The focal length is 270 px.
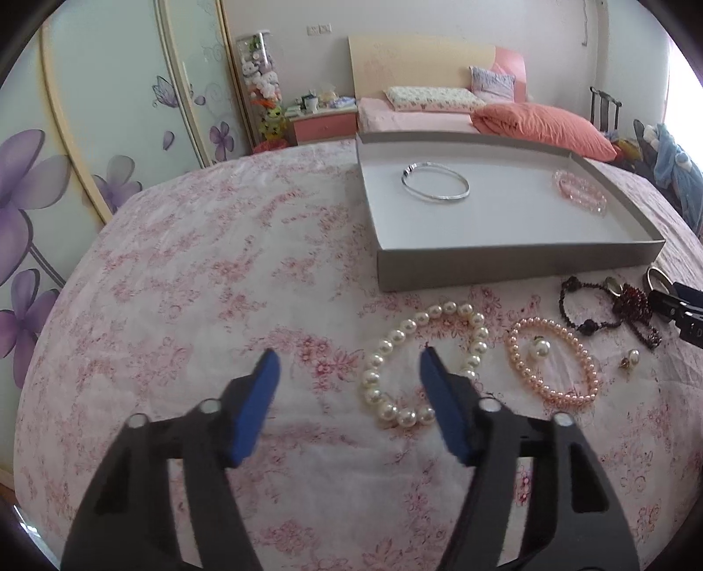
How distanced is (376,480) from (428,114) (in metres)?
1.772

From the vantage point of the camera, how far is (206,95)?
1143mm

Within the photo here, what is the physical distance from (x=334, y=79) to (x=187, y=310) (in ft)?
7.098

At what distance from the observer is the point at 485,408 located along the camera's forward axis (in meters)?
0.069

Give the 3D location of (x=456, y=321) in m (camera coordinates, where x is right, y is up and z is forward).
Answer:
(0.062, -0.021, 0.149)

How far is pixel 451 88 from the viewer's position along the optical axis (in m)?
1.583

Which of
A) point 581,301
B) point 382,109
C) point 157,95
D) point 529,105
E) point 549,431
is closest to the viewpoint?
point 549,431

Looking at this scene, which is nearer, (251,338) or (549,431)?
(549,431)

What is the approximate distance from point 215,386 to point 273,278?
0.084 m

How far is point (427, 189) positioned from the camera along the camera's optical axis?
0.240 meters

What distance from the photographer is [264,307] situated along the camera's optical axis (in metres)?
0.169

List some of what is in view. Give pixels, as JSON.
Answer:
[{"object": "white pearl bracelet", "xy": [406, 417]}, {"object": "pink pearl bracelet", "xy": [554, 360]}]

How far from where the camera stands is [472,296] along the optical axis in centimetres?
15.9

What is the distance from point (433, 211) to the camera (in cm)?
21.7

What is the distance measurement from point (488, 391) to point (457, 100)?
1883 millimetres

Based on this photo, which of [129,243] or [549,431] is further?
[129,243]

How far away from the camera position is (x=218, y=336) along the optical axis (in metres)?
0.156

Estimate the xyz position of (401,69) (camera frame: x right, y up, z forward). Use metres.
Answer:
(0.381, 1.628, 1.508)
